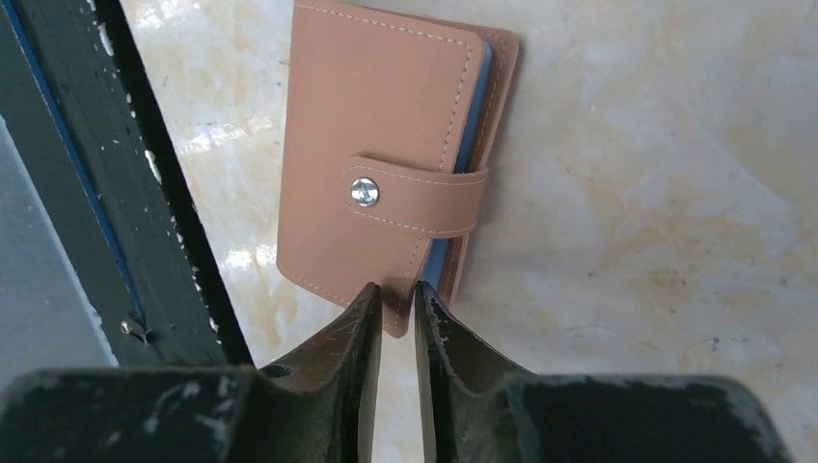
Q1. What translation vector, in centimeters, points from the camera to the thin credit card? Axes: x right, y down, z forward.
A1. (0.8, 1.5, 14.9)

